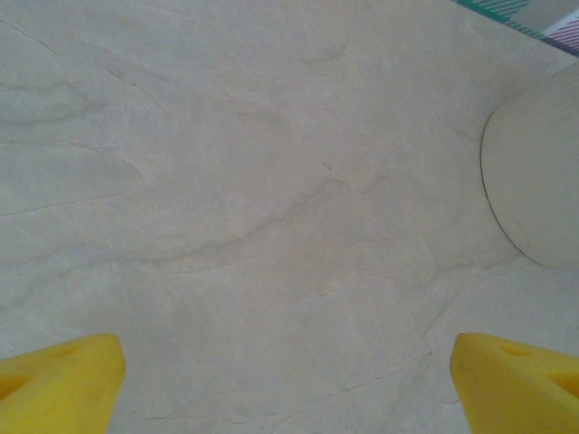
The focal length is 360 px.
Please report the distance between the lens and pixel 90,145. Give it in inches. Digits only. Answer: 9.9
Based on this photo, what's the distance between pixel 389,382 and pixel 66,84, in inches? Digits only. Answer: 13.8
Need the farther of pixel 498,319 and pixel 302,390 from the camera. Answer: pixel 498,319
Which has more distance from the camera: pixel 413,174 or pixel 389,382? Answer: pixel 413,174
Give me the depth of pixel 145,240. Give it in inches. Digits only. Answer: 10.0
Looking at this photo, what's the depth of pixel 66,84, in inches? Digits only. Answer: 10.0
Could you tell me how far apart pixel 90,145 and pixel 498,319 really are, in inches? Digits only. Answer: 16.5
